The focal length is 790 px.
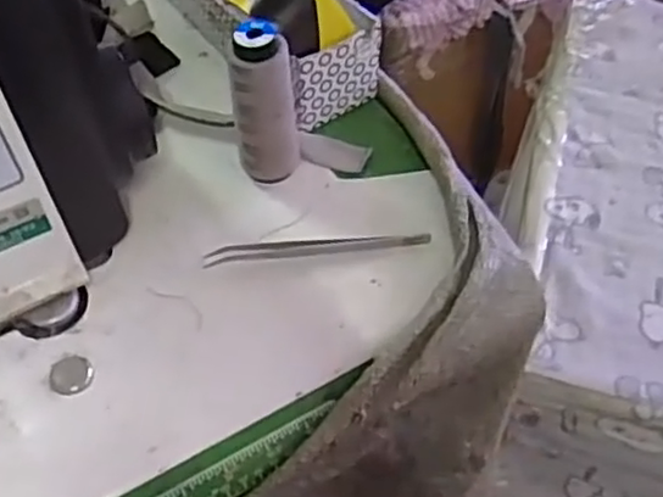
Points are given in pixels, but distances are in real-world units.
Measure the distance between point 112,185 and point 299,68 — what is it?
14.6cm

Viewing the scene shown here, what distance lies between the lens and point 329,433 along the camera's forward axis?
1.464ft

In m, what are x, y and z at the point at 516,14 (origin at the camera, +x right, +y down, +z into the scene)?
(0.298, -0.379, 1.293)

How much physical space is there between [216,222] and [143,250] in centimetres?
5.1

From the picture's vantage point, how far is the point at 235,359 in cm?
46.3

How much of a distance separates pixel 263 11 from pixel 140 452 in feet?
0.975

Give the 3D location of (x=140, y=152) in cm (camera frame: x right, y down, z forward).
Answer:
(-11.6, -5.8, 48.1)

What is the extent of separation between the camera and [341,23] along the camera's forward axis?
52.9cm

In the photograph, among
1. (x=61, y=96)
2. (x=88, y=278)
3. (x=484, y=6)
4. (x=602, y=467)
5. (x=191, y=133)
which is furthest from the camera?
(x=484, y=6)

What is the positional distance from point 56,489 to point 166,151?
24.5cm

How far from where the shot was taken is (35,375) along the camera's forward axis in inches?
17.99

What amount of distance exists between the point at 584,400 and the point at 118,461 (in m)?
0.506

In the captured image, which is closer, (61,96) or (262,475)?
(61,96)

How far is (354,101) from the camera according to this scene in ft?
1.892

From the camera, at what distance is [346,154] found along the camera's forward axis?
21.52 inches

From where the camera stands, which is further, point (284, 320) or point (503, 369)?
point (503, 369)

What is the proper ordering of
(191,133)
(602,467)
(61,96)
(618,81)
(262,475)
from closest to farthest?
(61,96), (262,475), (191,133), (602,467), (618,81)

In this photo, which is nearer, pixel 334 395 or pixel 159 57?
pixel 334 395

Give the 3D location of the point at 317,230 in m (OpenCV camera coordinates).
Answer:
(-0.009, -0.012, 0.521)

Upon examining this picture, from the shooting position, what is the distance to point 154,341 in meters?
0.471

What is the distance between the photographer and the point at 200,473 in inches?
16.88

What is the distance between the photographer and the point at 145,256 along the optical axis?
0.509 metres

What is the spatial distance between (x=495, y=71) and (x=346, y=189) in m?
0.873
